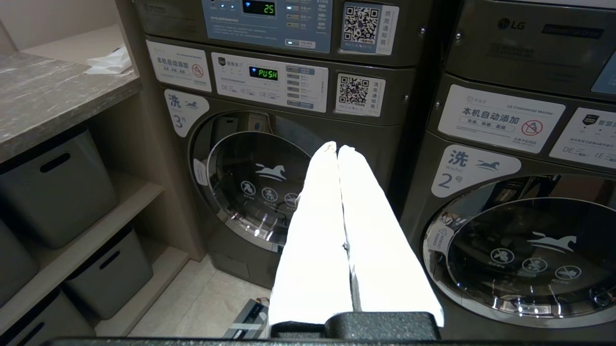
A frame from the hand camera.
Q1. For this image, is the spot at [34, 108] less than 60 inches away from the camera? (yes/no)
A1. yes

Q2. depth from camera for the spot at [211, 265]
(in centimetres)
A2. approximately 139.4 centimetres

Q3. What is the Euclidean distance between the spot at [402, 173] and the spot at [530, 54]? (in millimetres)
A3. approximately 382 millimetres

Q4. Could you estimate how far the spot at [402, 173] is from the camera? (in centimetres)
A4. approximately 82.0 centimetres

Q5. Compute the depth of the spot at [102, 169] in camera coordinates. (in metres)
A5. approximately 0.967 metres

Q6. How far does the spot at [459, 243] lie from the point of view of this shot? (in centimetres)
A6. approximately 82.4 centimetres

